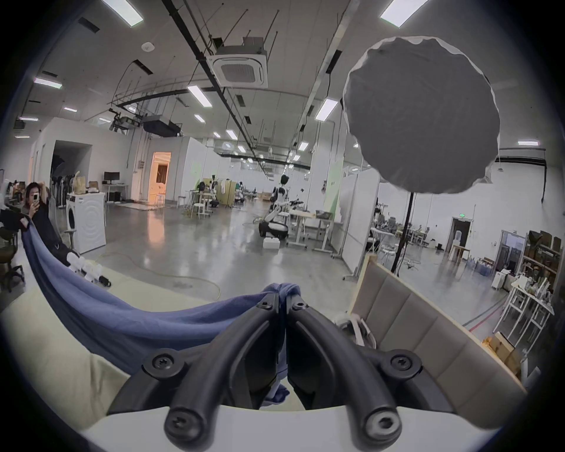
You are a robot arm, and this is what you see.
Camera distance of pixel (347, 141) in m?
Answer: 5.80
Camera distance of pixel (307, 336) in m?
Answer: 0.07
Camera distance of pixel (331, 239) in m?
Answer: 4.10
Camera distance of pixel (356, 323) in m?
Answer: 0.63
Camera distance of pixel (258, 165) in m?
Answer: 6.96
Camera distance of pixel (137, 209) in m?
Answer: 4.46
the depth at pixel (268, 146) in m?
Answer: 7.40
How far is pixel (307, 336) to pixel (258, 165) in m?
Answer: 7.49
